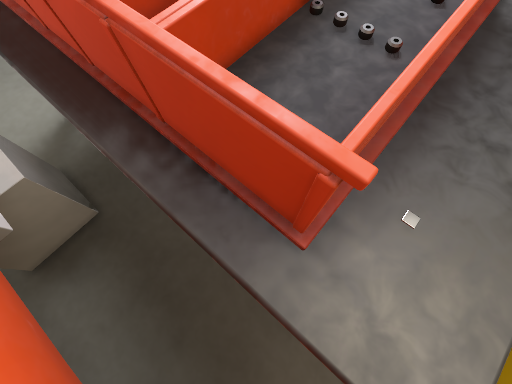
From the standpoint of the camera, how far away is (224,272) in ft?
3.630

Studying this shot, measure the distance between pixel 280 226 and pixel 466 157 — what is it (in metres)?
0.399

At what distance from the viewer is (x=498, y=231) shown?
41.7 cm

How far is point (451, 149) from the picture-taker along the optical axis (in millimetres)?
480

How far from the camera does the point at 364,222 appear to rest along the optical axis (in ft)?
1.404

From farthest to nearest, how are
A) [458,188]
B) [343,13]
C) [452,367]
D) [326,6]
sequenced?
[326,6]
[343,13]
[458,188]
[452,367]

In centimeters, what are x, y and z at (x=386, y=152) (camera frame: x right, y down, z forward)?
(26.1, -7.9, 48.0)

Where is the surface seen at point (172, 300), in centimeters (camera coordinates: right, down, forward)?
(-37.1, 48.2, 106.7)

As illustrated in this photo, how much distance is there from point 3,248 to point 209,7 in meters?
1.193

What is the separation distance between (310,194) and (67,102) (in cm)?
60.4

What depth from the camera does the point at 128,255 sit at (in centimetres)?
114.5

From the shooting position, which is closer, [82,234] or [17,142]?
[82,234]

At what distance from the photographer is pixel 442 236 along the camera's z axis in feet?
1.363

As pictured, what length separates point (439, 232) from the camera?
0.418 metres

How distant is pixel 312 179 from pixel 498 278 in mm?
396

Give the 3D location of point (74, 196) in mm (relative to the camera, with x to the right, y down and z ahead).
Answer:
(-848, 21, 1122)

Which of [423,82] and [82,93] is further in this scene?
[82,93]

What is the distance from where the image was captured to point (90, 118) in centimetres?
52.9

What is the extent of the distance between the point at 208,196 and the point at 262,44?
370mm

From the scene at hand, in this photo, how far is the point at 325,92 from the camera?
0.488 metres

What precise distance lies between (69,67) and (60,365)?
63.5 cm

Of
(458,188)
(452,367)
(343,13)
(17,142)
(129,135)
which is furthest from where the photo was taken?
(17,142)

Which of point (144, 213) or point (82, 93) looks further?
point (144, 213)
